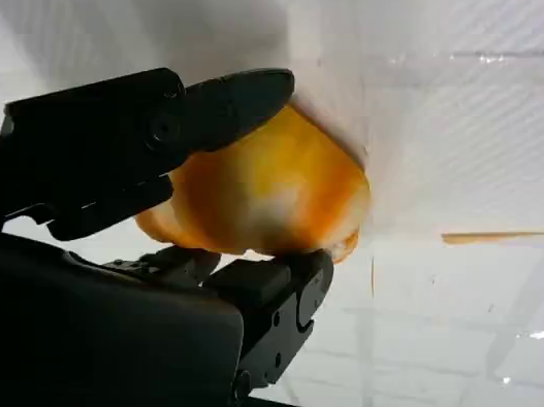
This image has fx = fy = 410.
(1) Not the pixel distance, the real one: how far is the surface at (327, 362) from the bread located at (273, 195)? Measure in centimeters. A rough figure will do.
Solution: 27 cm
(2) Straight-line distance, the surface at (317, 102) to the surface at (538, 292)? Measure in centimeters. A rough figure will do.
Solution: 16 cm
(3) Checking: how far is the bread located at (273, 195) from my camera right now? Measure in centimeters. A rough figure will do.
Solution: 14 cm
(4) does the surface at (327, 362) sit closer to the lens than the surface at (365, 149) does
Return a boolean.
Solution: False
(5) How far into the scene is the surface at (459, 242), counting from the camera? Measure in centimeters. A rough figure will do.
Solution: 19 cm
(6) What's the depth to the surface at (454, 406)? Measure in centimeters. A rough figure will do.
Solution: 37 cm
